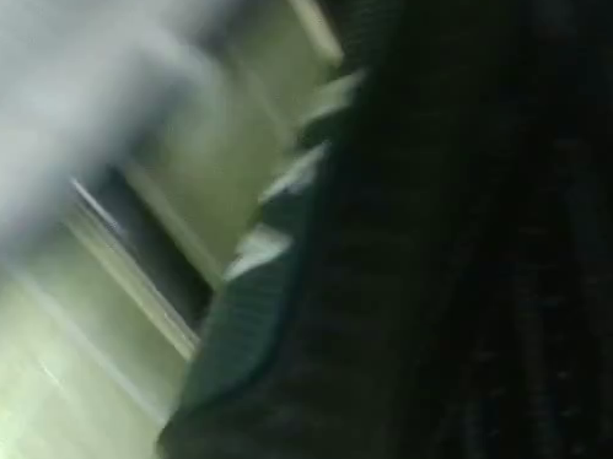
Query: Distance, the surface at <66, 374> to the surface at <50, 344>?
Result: 0.9cm
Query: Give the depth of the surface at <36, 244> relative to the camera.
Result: 25.0cm
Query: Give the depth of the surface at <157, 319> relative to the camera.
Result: 28.3cm
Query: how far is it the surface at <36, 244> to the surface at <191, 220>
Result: 5.1cm
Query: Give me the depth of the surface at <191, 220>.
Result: 28.9cm
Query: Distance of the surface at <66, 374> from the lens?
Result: 25.9cm
